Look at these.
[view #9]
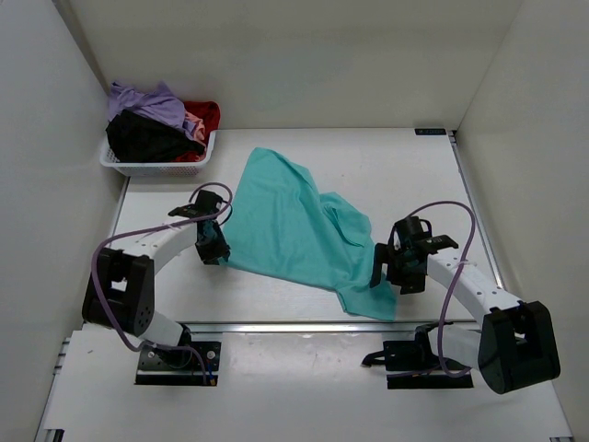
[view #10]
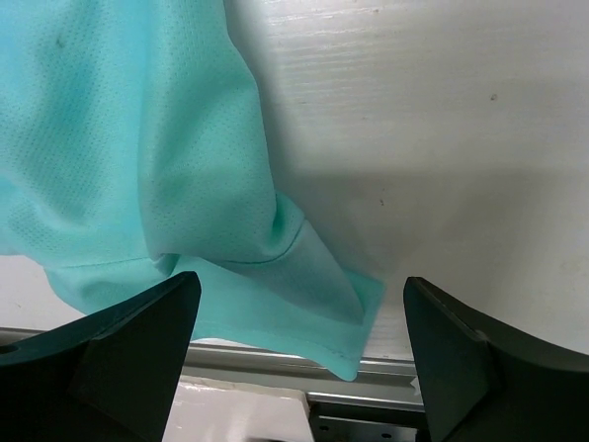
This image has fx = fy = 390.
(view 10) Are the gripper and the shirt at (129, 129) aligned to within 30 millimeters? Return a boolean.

false

